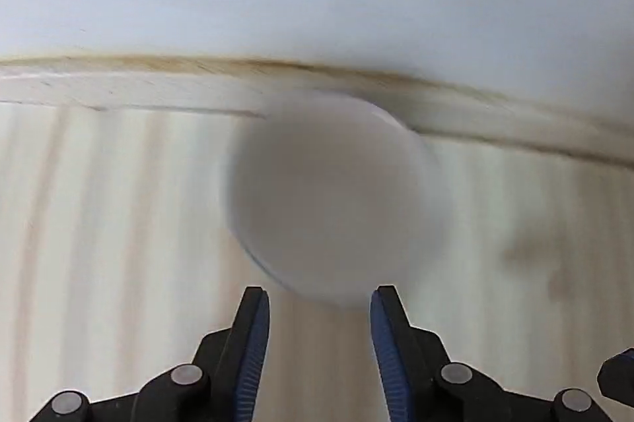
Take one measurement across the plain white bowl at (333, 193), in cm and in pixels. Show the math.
True span ≈ 15.5 cm
Edge pixels: (244, 128), (419, 264)
Apparent span = √((419 − 244)² + (264 − 128)²) = 222 px
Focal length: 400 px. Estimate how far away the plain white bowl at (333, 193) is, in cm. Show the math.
Distance from the camera = focal length × true span / apparent span = 400 × 15.5 / 222 = 27.9 cm
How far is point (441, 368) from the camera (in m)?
0.078
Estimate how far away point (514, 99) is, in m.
0.286
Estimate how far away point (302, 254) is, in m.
0.260
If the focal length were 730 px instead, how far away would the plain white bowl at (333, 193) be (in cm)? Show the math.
Distance from the camera = focal length × true span / apparent span = 730 × 15.5 / 222 = 51.0 cm
